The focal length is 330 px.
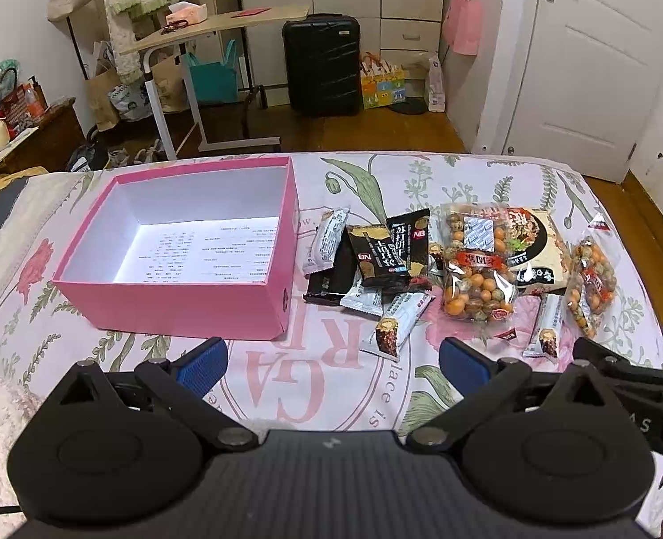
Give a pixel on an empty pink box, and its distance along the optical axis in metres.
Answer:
(179, 294), 0.300 metres

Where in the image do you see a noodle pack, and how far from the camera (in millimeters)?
(536, 250), 379 millimeters

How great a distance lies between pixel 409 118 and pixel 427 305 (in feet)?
4.908

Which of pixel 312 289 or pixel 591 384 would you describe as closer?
pixel 591 384

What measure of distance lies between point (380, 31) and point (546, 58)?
886 mm

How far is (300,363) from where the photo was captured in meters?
0.346

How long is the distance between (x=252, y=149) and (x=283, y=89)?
1.665 ft

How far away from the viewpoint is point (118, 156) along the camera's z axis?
4.484 ft

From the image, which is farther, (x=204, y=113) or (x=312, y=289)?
(x=204, y=113)

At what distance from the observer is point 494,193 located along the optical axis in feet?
1.687

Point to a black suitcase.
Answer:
(321, 63)

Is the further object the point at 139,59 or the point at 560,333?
the point at 139,59

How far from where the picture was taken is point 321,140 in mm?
1446

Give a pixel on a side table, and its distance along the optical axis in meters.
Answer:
(210,28), 0.729 meters

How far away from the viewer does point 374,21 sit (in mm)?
1362

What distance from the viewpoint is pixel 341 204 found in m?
0.506

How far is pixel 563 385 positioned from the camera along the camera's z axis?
2.74 inches

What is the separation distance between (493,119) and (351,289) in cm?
124.2

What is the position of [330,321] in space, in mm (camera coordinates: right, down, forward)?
(-2, 61, 383)

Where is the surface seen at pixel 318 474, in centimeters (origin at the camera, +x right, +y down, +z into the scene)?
(-0.2, 3.6, 5.1)

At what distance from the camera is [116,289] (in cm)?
29.7
